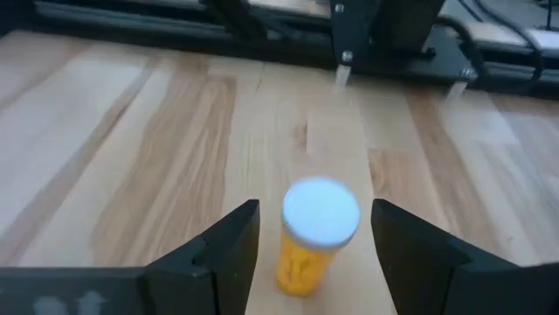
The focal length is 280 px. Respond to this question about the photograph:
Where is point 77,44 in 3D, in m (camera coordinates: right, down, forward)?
(-0.190, -0.107, 0.261)

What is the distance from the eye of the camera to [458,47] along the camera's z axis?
0.269 metres

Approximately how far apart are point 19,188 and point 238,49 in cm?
19.2

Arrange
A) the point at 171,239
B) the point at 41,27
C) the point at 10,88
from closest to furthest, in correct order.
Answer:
the point at 171,239 → the point at 10,88 → the point at 41,27

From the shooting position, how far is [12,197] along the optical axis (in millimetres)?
153

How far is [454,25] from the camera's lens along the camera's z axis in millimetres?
240

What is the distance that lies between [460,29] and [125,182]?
285 mm

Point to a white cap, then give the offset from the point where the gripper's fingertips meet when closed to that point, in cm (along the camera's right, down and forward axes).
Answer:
[320, 229], offset (0.2, 0.4, -1.8)

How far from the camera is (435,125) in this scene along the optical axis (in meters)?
0.231

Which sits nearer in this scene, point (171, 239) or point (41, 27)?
point (171, 239)

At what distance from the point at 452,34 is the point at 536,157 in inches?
5.64

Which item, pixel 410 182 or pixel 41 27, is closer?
pixel 410 182

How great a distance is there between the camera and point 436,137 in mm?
221

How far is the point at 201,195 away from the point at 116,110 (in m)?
0.102

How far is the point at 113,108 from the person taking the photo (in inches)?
8.17

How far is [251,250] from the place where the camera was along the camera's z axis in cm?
9.7

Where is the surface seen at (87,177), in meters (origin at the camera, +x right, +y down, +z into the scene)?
(-0.114, 0.011, 0.166)

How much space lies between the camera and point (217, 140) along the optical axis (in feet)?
0.644
